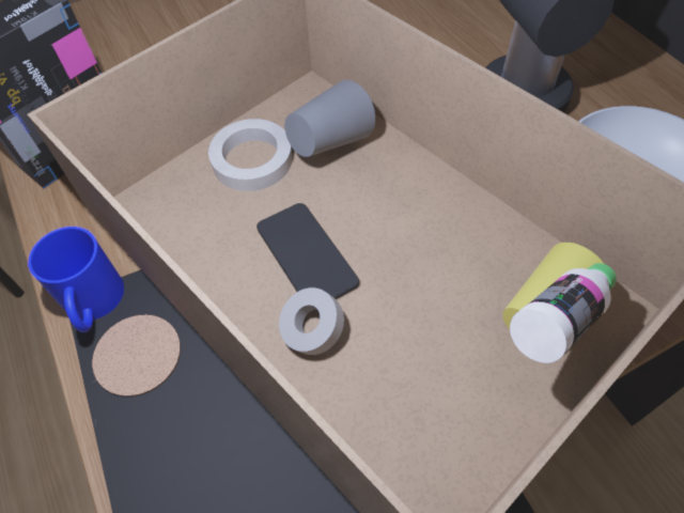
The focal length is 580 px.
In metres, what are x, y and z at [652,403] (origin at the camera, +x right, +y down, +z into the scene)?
(0.695, 0.330, 1.306)

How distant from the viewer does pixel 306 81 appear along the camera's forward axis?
2.913ft

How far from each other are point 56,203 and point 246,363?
42.7 cm

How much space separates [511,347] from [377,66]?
402 mm

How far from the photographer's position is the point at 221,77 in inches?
30.66

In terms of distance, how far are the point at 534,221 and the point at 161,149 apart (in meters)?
0.499

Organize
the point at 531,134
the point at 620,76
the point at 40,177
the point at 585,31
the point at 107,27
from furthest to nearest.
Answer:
the point at 107,27 > the point at 620,76 > the point at 40,177 > the point at 585,31 > the point at 531,134

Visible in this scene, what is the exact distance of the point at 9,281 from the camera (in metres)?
1.601

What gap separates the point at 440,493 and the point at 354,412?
11.4 centimetres

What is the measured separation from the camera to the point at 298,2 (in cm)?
79.6

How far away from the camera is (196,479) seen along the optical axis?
572 mm

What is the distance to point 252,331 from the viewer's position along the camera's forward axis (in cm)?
65.6

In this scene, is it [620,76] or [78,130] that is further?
[620,76]

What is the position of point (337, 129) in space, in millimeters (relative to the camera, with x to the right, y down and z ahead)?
(-6, -161, 737)

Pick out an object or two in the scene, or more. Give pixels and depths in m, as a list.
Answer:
- box (19,72): 0.673 m
- coaster (136,355): 0.642 m
- cup (330,120): 0.729 m
- mug (83,288): 0.623 m

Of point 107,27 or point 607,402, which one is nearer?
point 107,27

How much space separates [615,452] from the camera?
138.3 centimetres

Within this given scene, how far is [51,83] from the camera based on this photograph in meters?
0.712
